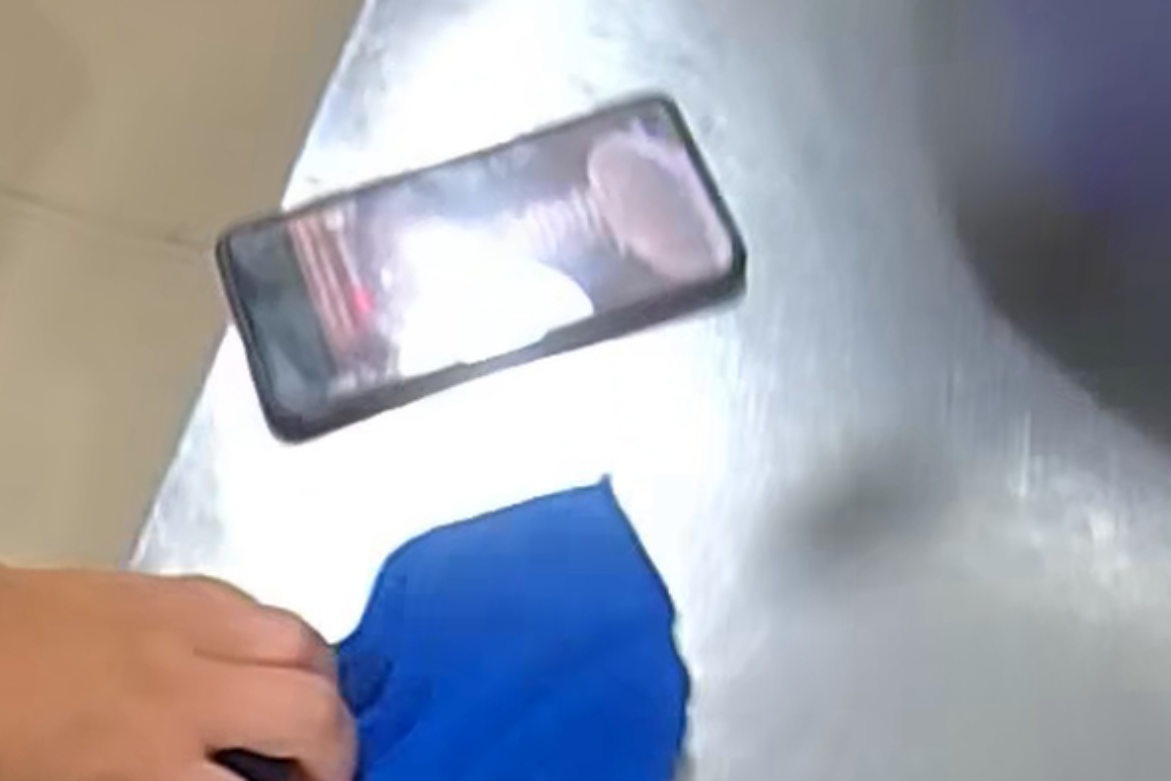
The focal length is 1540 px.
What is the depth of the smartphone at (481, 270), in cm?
49.6
